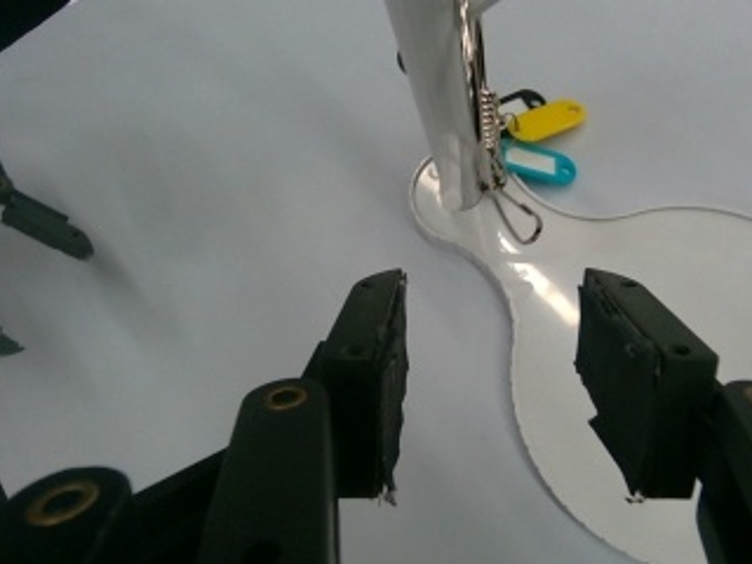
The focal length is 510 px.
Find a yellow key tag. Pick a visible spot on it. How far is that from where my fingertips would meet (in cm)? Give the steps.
Where the fingertips would meet: pixel (490, 311), depth ≈ 11.2 cm
Yellow key tag: pixel (544, 123), depth ≈ 28.2 cm
Ahead = object depth − fingertip depth = 28.2 − 11.2 = 17.0 cm
Right of the fingertips ≈ 4.3 cm
Down from the fingertips ≈ -9.4 cm
Distance = √(ahead² + right² + down²) = √(17.0² + 4.3² + (-9.4)²) = 19.9 cm
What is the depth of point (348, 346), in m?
0.08
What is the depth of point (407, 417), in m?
0.26
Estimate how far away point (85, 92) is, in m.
0.34
